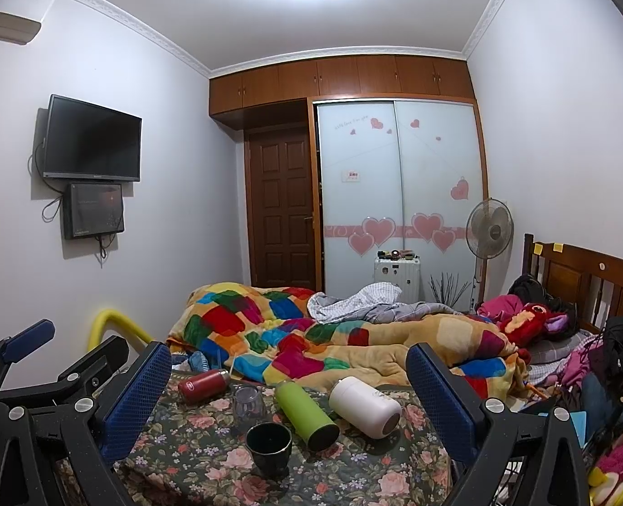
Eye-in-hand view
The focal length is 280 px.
How much farther from the viewer is the red flask @ column 203, row 386 than pixel column 348, row 471?

roughly 7.4 in

Would you say pixel column 333, row 87 is behind the white flask, depth-wise, from the camera's view? (yes/no)

yes

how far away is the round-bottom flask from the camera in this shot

No round-bottom flask in view, so I can't say.

At which pixel can you see the dark cup, and how far away, in inches?

column 269, row 447, 14.6 in

Where in the image can you see a floral-cloth table?

column 340, row 489

